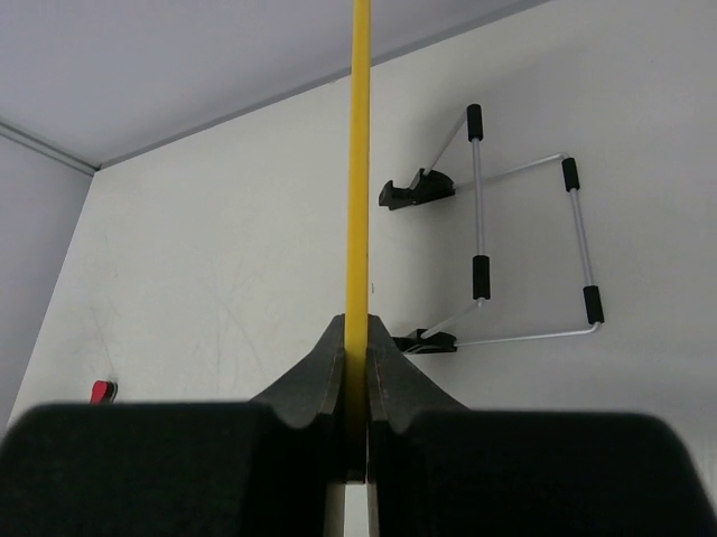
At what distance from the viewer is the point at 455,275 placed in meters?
0.385

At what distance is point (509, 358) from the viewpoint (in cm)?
33.5

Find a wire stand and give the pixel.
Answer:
(525, 253)

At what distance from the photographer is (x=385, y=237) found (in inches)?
17.52

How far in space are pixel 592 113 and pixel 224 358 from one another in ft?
1.501

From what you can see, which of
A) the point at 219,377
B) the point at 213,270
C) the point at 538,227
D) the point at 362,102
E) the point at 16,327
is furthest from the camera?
the point at 16,327

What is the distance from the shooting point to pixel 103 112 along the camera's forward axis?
0.780 metres

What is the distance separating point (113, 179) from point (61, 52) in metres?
0.297

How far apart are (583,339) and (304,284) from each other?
0.286 meters

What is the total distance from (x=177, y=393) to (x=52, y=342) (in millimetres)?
438

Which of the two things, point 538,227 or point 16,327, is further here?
point 16,327

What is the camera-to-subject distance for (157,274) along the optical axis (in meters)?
0.676

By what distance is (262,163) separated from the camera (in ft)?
1.994

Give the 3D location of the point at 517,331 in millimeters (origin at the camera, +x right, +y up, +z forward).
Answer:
(122, -44, 337)

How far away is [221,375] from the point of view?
520mm

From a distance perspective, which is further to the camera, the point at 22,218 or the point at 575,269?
the point at 22,218

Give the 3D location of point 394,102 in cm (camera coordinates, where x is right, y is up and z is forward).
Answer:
(4.0, 19.7, 49.9)

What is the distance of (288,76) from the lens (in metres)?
0.610
